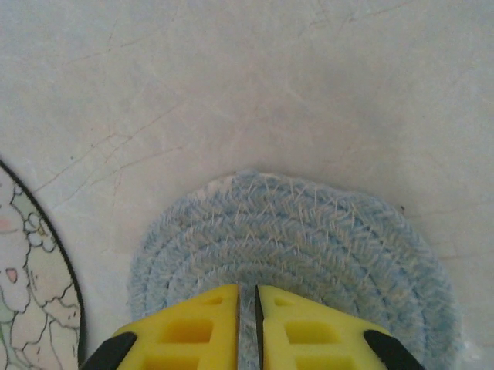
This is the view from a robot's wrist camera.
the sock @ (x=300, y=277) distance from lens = not found
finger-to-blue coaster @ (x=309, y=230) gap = 0.029 metres
